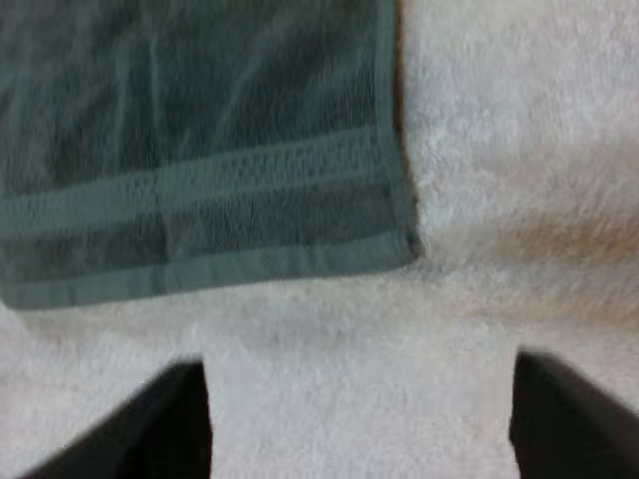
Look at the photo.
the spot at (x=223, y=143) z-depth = 32.8 cm
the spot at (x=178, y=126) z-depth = 33.9 cm
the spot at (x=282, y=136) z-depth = 31.4 cm
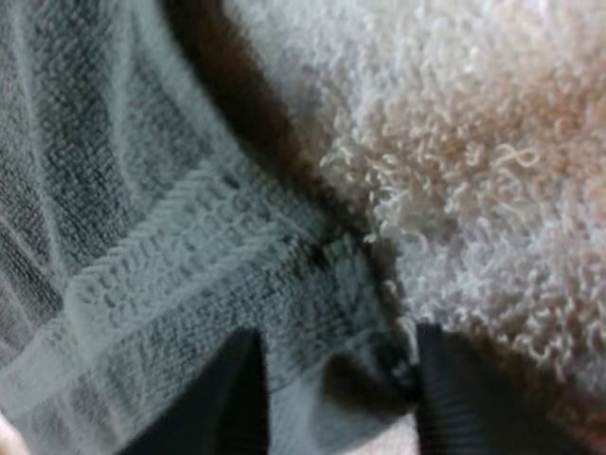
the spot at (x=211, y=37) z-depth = 12.3 cm
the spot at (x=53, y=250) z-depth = 18.6 cm
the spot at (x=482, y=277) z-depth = 11.0 cm
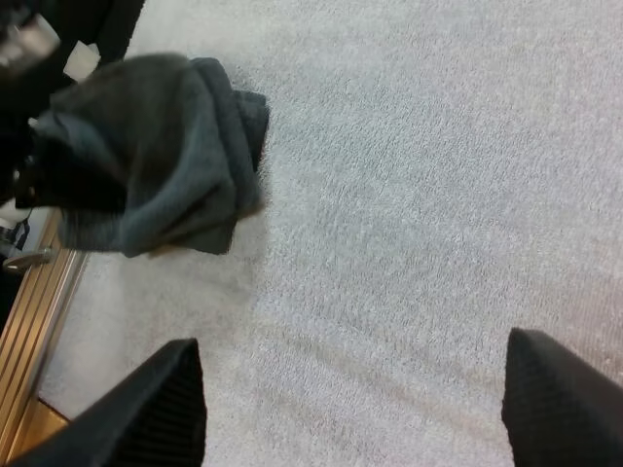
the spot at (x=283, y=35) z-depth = 55.5 cm
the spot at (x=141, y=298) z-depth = 56.4 cm
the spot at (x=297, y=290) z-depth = 46.6 cm
